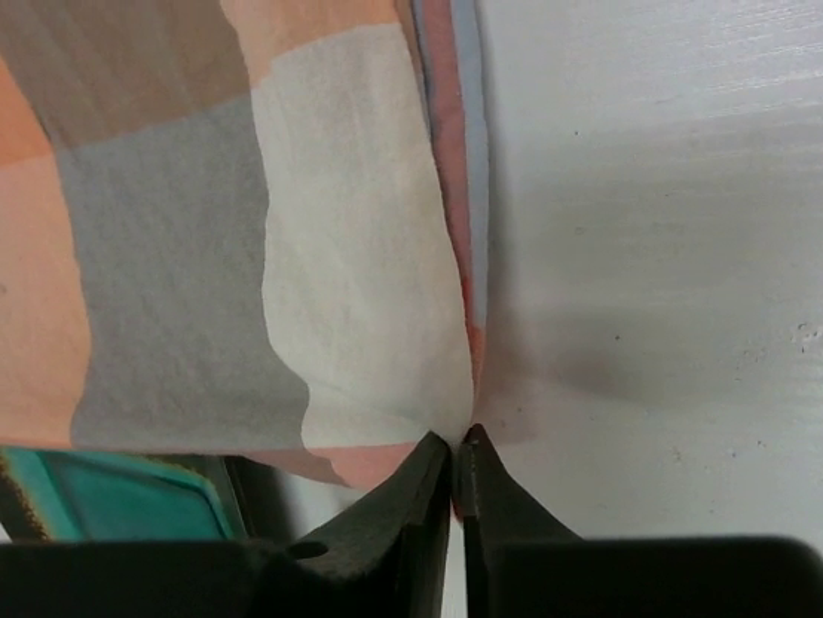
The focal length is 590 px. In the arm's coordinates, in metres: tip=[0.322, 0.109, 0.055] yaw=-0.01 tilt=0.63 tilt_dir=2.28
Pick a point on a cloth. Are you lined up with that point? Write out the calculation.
Cloth: at (245, 241)
Going straight down, the gripper lands at: (496, 396)
Offset right in the image ≈ -0.078 m
Offset up in the image ≈ 0.040 m
Image right, in the arm's axes = (cos(yaw), sin(yaw)) = (cos(-0.01), sin(-0.01)) = (1.000, -0.010)
Image up, in the arm's axes = (-sin(yaw), cos(yaw)) = (0.010, 1.000)
Move = offset right × image right + offset up × image up = -0.078 × (1.000, -0.010) + 0.040 × (0.010, 1.000) = (-0.078, 0.041) m
Goal = tip + move = (0.322, 0.109) + (-0.078, 0.041) = (0.244, 0.150) m
Length of the move = √((-0.078)² + 0.041²) = 0.088 m
Lined up (within 0.02 m)? 0.088 ≥ 0.02, so no
